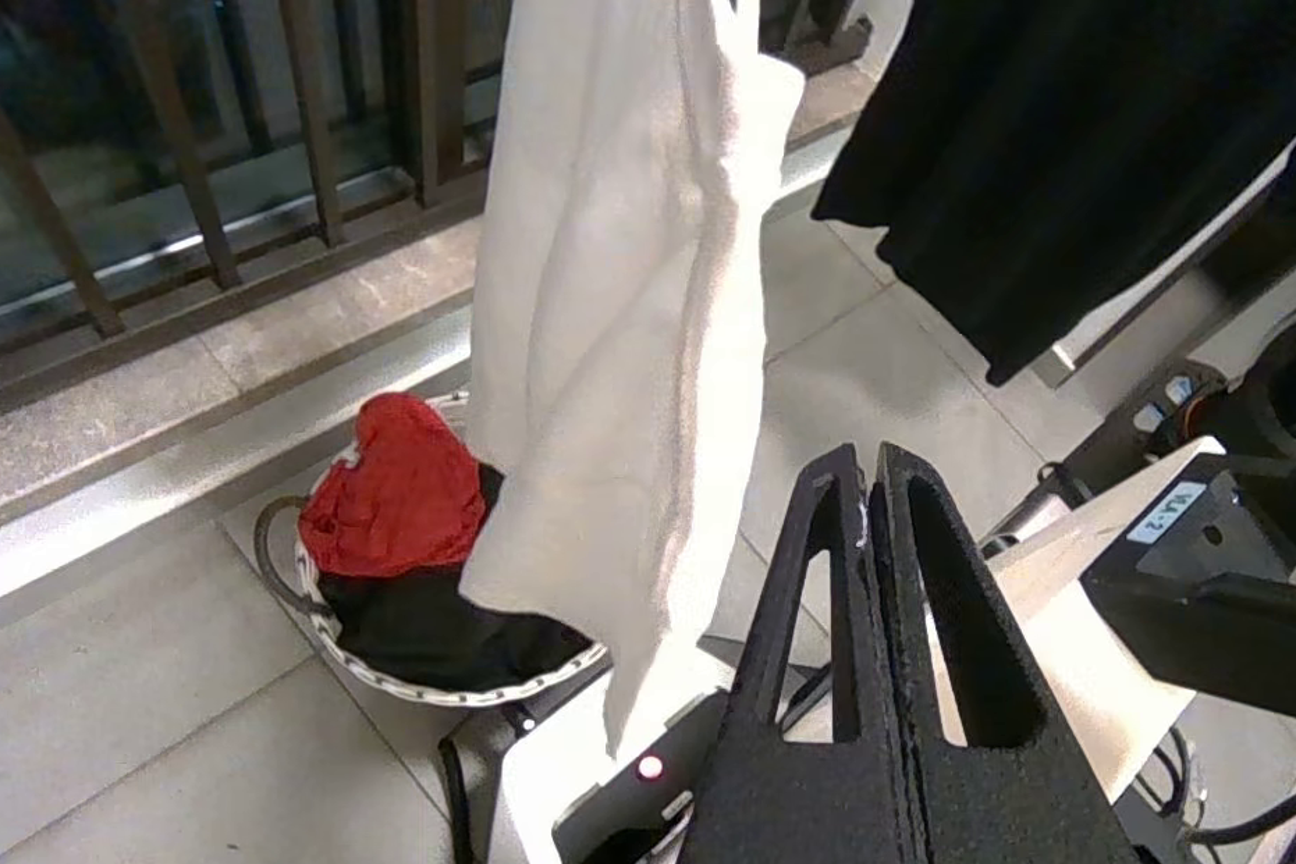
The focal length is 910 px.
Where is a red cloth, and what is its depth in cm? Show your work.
Position in the image: (397, 505)
Edge pixels: (360, 576), (446, 425)
Span in the image = √((446 - 360)² + (576 - 425)²) = 174 px
True span ≈ 18.0 cm
Distance = focal length · true span / span in the image = 910 · 18.0 / 174 = 94.1 cm
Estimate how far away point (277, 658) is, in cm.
114.0
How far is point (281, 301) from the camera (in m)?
1.055
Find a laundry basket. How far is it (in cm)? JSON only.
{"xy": [564, 672], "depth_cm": 95.5}
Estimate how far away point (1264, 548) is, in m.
0.317
